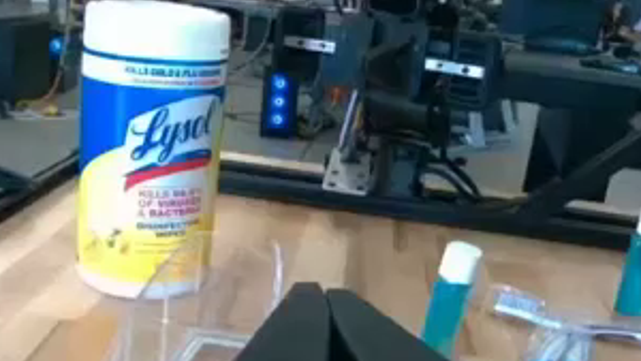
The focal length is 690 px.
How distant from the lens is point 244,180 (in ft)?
2.576

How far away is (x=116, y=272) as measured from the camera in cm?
51.0

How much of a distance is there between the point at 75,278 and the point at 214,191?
0.428ft

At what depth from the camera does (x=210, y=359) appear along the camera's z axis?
440 millimetres

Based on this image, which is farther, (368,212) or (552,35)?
(552,35)

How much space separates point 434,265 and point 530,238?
0.542ft

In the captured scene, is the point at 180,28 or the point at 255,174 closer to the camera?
the point at 180,28

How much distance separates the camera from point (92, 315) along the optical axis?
1.587ft

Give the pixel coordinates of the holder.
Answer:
[180, 357]

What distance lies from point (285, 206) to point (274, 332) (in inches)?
25.99

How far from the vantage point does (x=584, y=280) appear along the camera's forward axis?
0.679 metres

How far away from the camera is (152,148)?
0.485m

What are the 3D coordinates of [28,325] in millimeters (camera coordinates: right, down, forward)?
(-201, 100, 458)

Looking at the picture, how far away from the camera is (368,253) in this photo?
66.0 centimetres

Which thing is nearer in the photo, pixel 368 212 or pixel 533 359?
pixel 533 359

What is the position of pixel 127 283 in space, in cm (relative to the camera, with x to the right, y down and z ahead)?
(-14.7, 7.8, 51.1)

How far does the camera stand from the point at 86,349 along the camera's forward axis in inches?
17.40

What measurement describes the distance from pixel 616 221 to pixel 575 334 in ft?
0.998

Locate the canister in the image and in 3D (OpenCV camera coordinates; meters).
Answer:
[152,148], at (-0.120, -0.023, 0.485)
